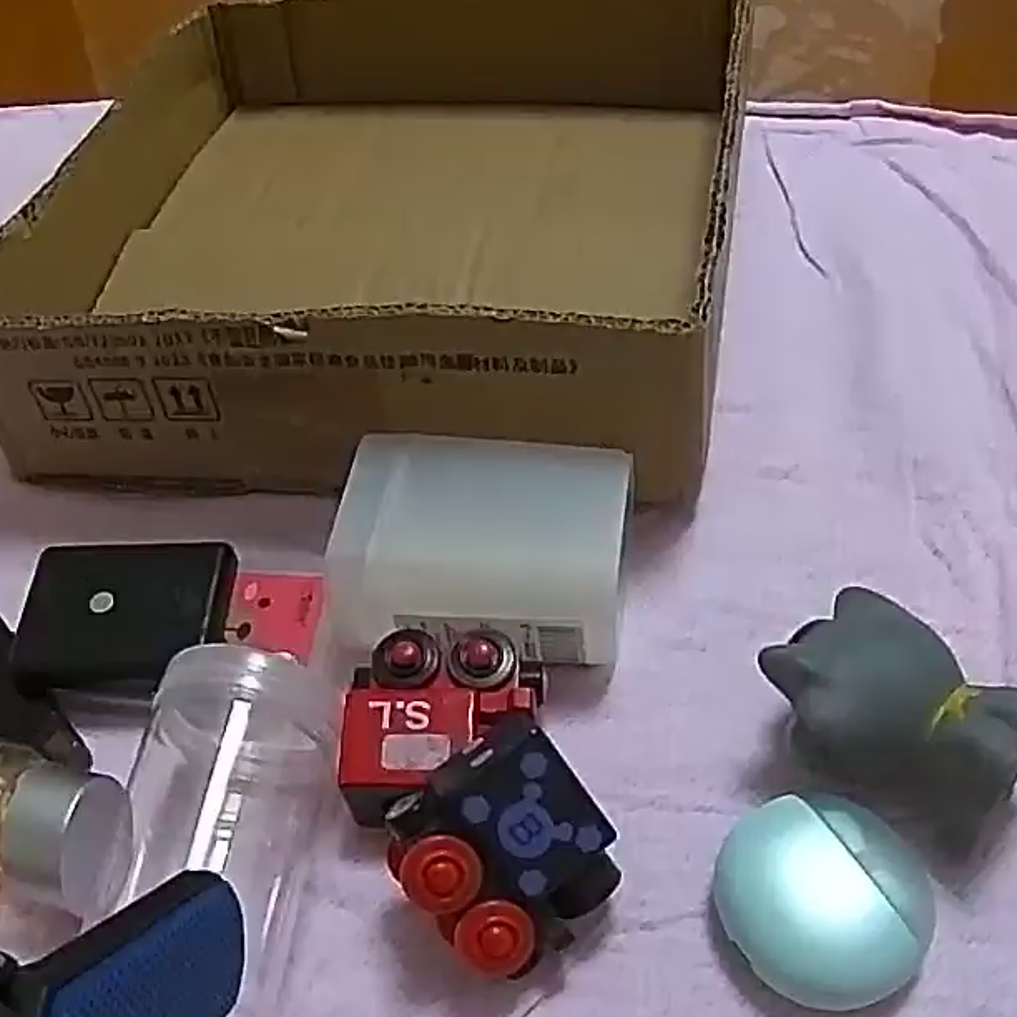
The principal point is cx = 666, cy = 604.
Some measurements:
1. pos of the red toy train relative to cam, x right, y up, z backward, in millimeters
(-58, -30, -321)
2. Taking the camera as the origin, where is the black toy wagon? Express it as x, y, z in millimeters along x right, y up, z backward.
(-33, -59, -288)
